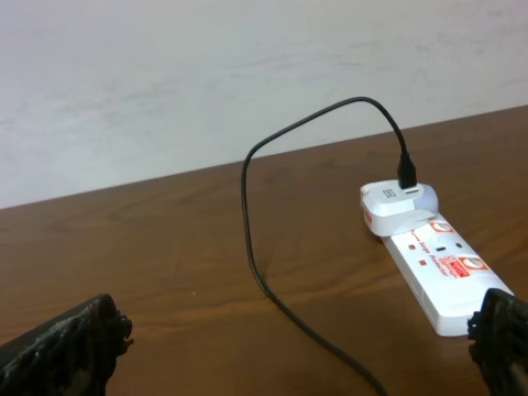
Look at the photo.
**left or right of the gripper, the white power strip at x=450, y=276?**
right

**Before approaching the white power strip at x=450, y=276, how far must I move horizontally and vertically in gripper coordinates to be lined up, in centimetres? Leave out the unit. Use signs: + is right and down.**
(12.7, 10.7)

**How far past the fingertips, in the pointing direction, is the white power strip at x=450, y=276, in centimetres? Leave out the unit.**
16.3

